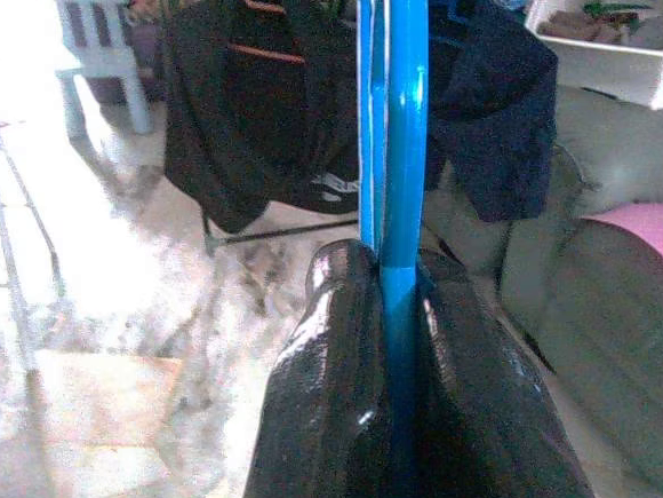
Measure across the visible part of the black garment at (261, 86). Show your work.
Actual size ≈ 35.8 cm
Edges: (261, 12), (261, 213)
Size in pixels = 213 − 12 = 201 px
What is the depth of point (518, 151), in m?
0.860
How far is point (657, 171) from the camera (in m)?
0.857
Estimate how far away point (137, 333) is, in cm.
99.8
